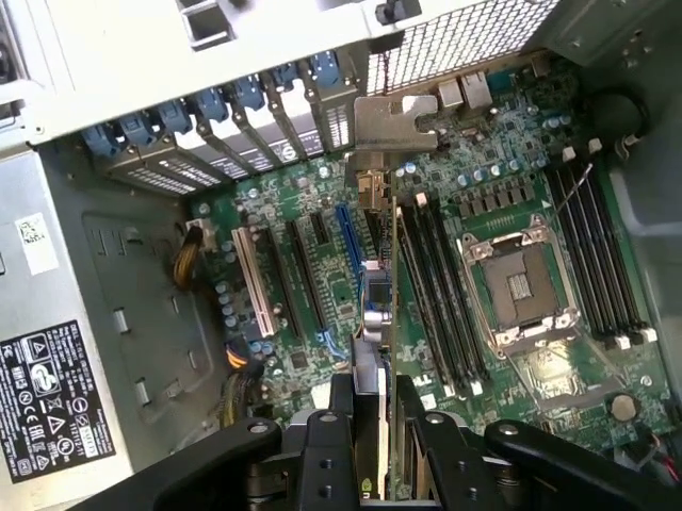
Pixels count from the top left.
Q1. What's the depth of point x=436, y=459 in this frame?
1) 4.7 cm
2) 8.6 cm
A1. 2) 8.6 cm

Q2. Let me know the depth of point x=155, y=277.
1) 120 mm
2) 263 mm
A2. 2) 263 mm

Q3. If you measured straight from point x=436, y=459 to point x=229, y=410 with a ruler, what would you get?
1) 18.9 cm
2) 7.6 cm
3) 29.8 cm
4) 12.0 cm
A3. 1) 18.9 cm

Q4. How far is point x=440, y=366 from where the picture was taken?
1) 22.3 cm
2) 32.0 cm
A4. 2) 32.0 cm

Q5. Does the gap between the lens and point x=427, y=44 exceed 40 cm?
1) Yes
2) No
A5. 2) No

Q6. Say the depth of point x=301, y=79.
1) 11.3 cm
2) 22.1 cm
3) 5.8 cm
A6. 2) 22.1 cm

